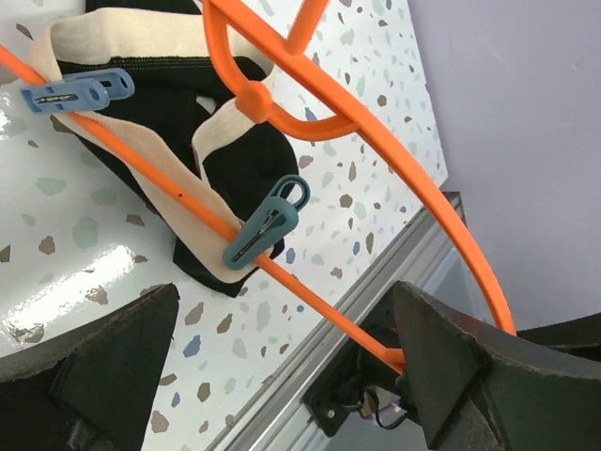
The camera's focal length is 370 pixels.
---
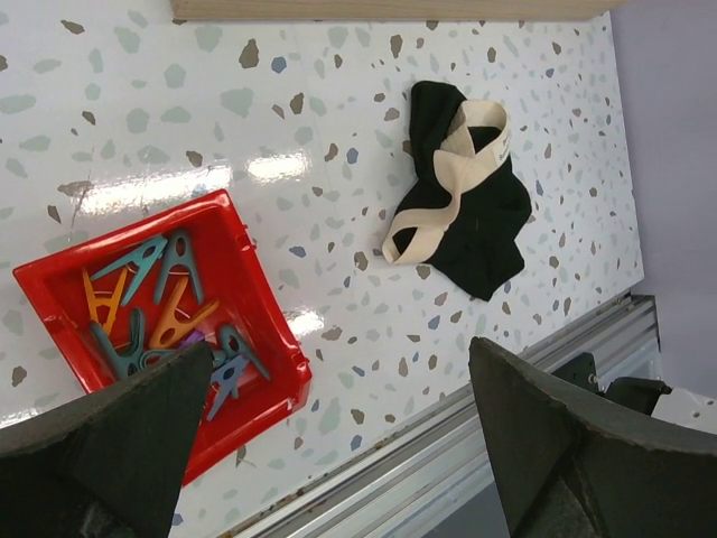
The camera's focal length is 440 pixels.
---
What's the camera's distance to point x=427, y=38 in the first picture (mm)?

482

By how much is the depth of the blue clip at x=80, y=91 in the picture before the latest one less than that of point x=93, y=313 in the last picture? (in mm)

140

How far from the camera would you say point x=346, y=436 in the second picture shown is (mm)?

415

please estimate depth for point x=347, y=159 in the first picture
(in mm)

409

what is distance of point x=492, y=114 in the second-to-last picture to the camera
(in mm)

484

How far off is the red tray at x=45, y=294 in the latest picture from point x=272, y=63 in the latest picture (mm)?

254

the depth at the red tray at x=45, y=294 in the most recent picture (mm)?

224

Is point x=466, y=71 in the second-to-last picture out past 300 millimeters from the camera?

Yes

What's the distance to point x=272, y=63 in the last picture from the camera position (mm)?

370

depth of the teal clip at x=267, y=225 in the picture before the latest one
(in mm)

165

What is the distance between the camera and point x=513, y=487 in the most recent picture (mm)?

108

